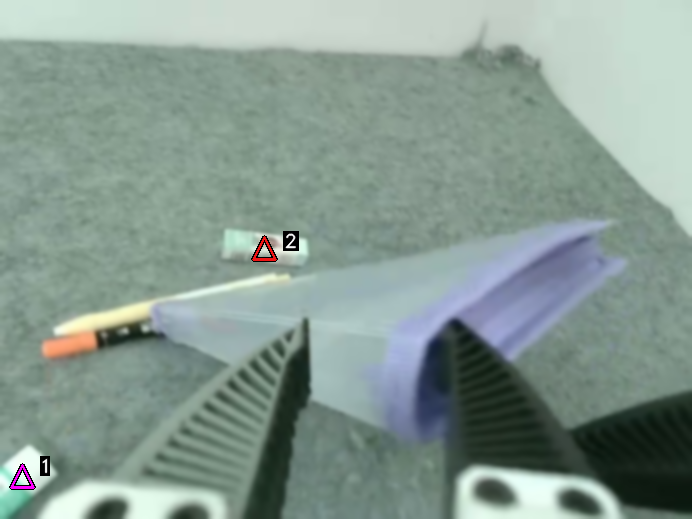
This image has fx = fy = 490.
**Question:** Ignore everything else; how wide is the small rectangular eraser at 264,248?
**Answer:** About 2.1 centimetres.

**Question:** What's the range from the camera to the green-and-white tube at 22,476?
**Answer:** About 21.1 centimetres.

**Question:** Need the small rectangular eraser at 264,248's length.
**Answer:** About 6.0 centimetres.

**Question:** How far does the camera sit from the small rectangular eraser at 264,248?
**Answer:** About 33.8 centimetres.

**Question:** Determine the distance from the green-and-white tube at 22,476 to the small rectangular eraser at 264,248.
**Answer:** About 18.3 centimetres.

